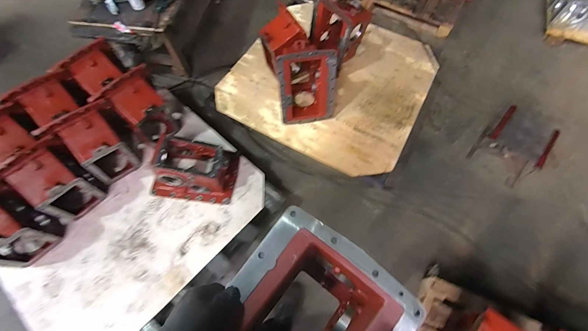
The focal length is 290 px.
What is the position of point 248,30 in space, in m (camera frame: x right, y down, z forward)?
(-0.335, -0.985, 2.119)

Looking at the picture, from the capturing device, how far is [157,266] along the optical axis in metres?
1.219

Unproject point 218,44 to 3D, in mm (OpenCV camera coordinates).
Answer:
(-538, -862, 2058)

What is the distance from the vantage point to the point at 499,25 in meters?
2.119

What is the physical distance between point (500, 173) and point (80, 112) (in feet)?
6.641

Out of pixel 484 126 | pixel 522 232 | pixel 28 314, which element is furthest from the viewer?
pixel 484 126

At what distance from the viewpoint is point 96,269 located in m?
1.207

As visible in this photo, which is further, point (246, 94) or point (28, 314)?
point (246, 94)

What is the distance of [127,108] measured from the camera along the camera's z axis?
123.9cm

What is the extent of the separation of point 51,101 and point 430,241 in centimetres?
181.8

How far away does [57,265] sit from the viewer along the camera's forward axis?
1212 millimetres

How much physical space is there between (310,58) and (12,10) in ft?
6.779

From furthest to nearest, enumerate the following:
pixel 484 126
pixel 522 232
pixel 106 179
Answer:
pixel 484 126 → pixel 522 232 → pixel 106 179

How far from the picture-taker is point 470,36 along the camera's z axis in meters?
2.067

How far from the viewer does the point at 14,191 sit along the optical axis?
1064mm

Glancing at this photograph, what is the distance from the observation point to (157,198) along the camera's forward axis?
1.360m

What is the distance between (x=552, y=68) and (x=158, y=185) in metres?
2.583

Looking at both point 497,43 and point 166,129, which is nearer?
point 166,129

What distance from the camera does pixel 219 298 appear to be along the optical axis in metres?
0.472

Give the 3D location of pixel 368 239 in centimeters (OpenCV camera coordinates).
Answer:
(37.6, 37.1, 146.2)

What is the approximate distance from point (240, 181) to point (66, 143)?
712mm

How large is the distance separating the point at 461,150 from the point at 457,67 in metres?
0.642

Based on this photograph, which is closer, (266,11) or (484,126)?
(484,126)
